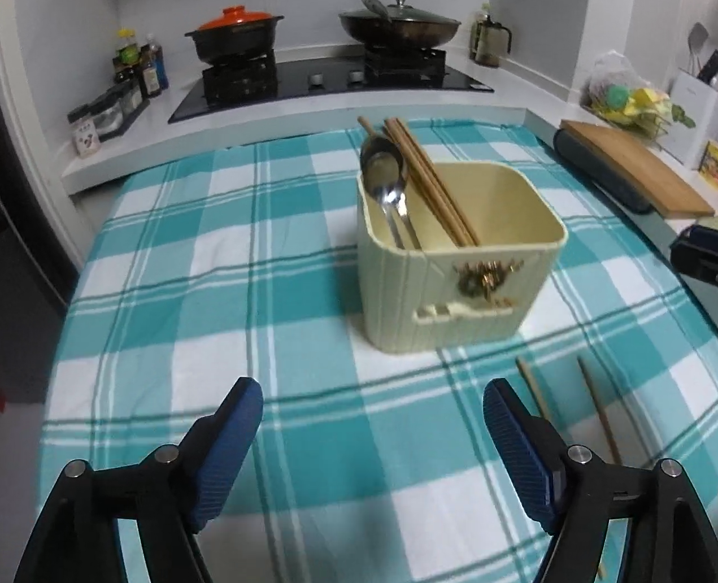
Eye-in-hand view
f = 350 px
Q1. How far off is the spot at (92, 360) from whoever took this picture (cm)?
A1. About 29.8 cm.

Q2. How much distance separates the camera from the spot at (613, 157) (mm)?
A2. About 458 mm.

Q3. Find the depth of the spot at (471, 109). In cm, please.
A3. About 63.5 cm.

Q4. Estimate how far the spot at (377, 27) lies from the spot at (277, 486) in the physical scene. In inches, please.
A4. About 34.2 in.

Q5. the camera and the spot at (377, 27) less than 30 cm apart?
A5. No.

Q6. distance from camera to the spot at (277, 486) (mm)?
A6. About 234 mm.

